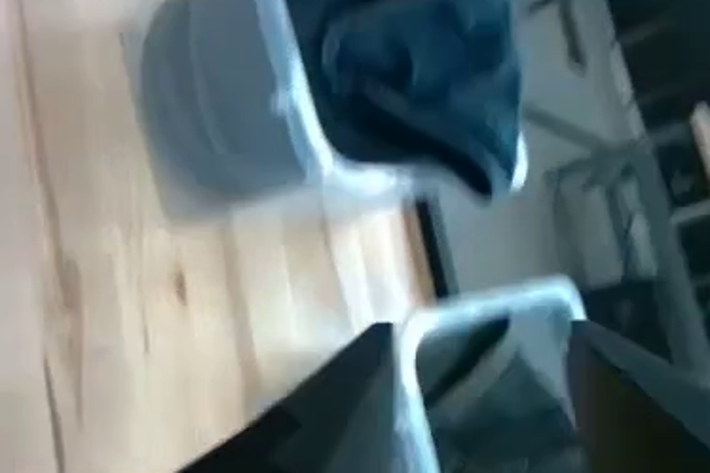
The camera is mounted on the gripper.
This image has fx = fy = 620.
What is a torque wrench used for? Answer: A torque wrench is used to tighten a bolt or nut to a set torque.
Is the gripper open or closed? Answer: Open
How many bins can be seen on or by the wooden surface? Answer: Two
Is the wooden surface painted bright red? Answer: No
Robot self-check: advance 0.2 m in gripper direction; still short of the bins at column 485, row 424? True or false? Answer: true
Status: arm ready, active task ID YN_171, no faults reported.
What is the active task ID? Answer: The active task ID is YN_171.
